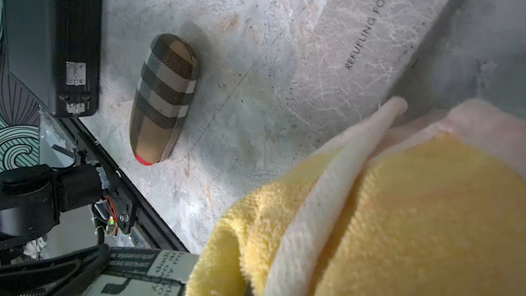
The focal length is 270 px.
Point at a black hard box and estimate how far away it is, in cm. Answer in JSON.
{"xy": [53, 3], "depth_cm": 36.9}
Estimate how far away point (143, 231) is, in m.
0.431
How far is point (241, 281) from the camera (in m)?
0.084
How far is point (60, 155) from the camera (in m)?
0.585
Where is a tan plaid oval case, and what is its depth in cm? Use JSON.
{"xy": [163, 99], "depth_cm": 30.0}
